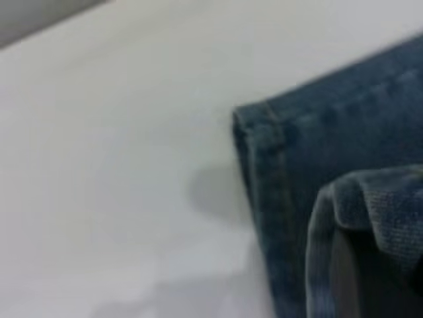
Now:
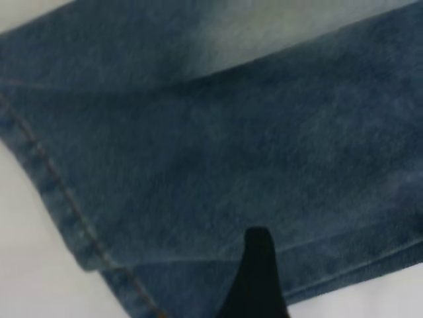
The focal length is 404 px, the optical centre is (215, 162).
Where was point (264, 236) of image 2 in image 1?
on the gripper
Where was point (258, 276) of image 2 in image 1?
on the gripper
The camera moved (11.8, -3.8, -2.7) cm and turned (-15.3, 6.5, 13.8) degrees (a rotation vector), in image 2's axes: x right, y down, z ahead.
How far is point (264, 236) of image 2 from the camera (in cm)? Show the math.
Same point in image 1: it moves with the camera, so can't triangulate
Depth by eye ≈ 12.0 cm
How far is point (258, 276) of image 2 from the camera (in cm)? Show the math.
Same point in image 1: it moves with the camera, so can't triangulate
Depth by eye ≈ 9.7 cm
